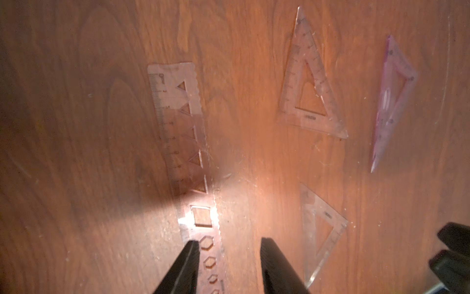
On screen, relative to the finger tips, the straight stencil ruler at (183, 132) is higher.
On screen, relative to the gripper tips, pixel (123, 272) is lower.
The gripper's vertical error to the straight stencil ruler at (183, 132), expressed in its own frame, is 4.3cm up.
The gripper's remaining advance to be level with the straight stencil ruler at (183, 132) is 5.3cm.
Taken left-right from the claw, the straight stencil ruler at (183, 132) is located 3.7cm to the left.
